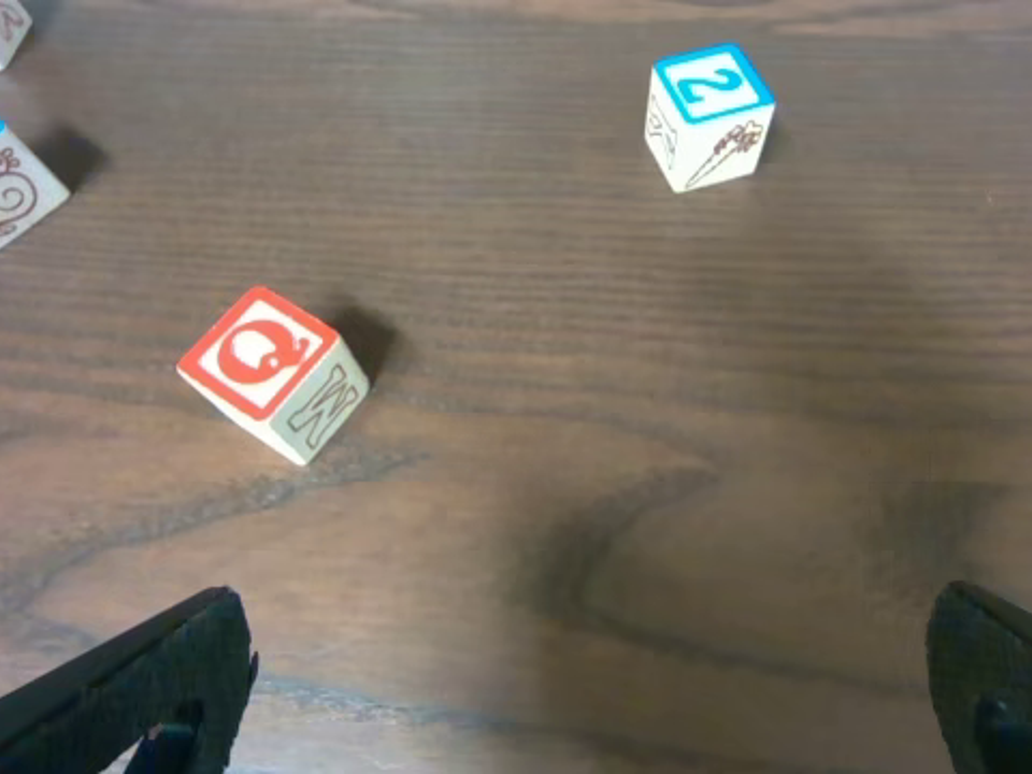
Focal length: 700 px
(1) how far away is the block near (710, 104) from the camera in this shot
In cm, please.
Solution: 20.8 cm
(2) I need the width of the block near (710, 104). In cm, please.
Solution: 4.2 cm
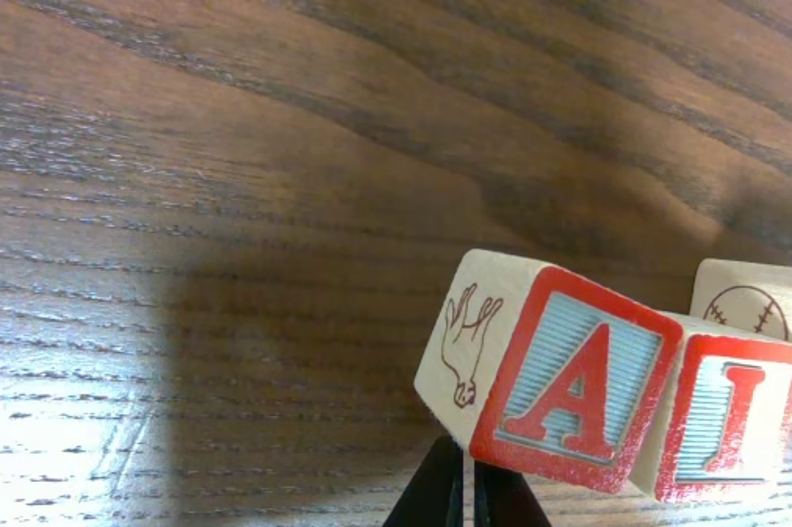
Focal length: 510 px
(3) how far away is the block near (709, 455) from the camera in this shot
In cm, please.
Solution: 8.7 cm
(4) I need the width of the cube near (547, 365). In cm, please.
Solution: 3.9 cm
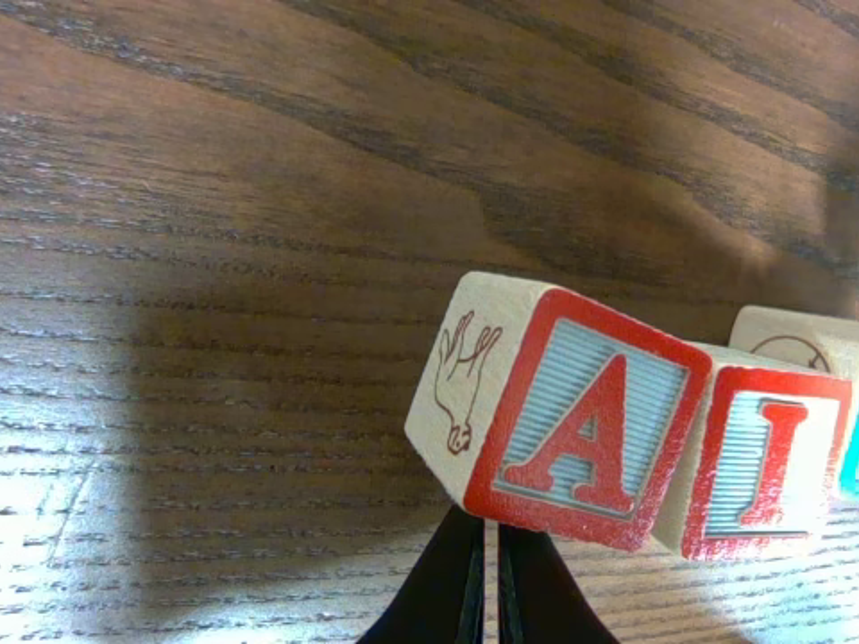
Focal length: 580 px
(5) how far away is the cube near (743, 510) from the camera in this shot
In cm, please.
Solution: 8.7 cm
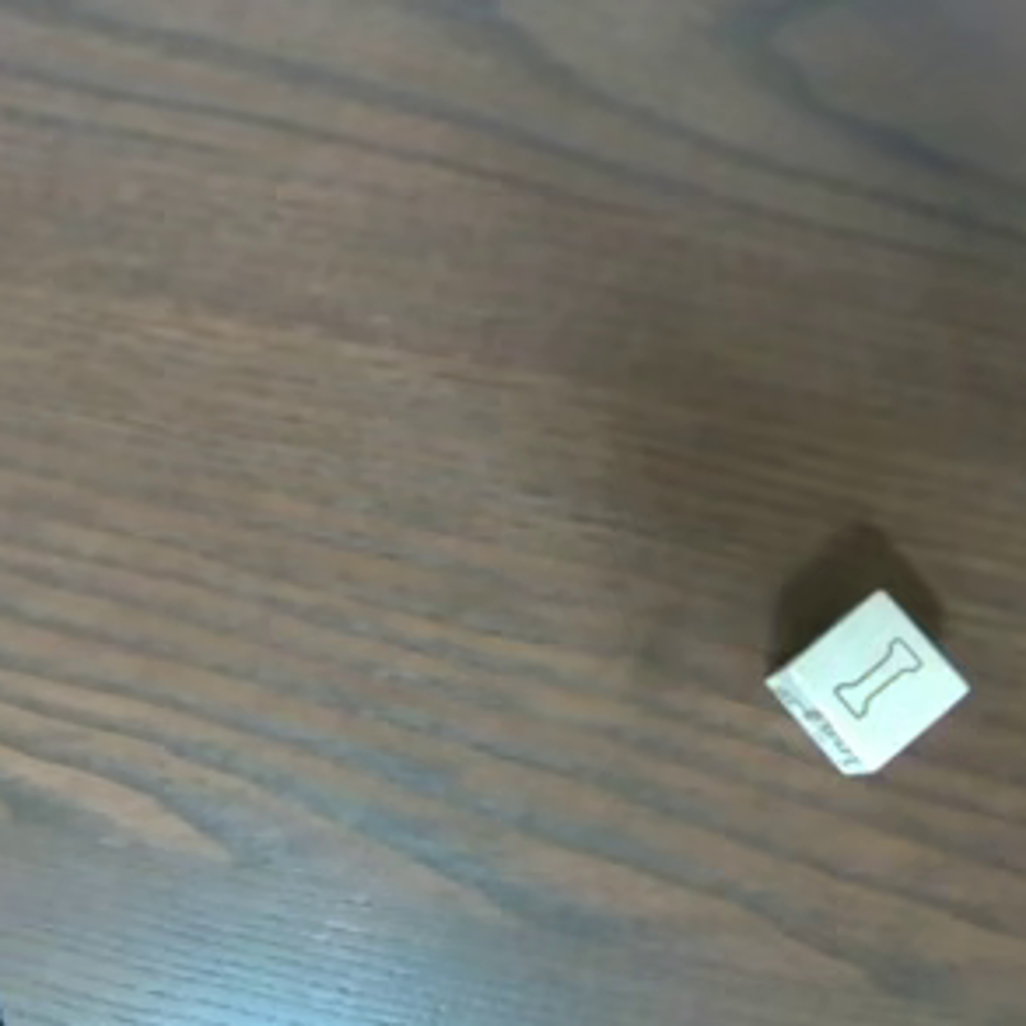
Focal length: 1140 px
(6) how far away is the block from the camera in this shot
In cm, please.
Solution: 25.6 cm
